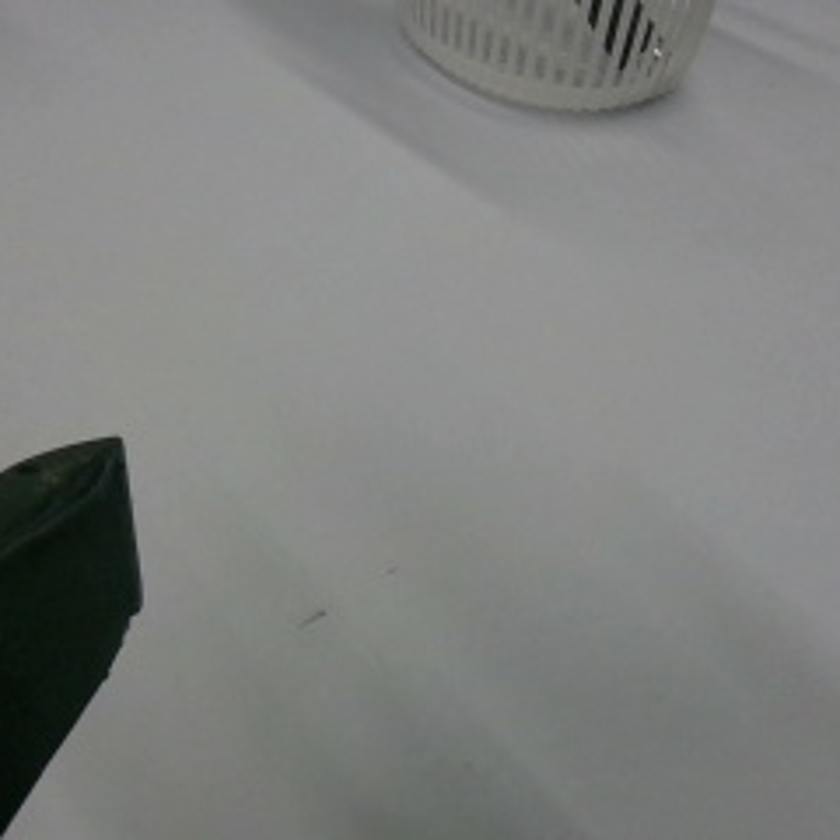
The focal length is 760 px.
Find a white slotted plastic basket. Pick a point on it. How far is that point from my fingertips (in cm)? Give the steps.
Where the fingertips would meet: pixel (499, 463), depth ≈ 11.2 cm
White slotted plastic basket: pixel (558, 54), depth ≈ 26.1 cm
Ahead = object depth − fingertip depth = 26.1 − 11.2 = 14.9 cm
Right of the fingertips ≈ 3.2 cm
Down from the fingertips ≈ -13.2 cm
Straight-line distance = √(ahead² + right² + down²) = √(14.9² + 3.2² + (-13.2)²) = 20.2 cm
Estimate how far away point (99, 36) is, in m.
0.304
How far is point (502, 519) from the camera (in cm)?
17.4
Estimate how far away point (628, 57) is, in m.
0.265
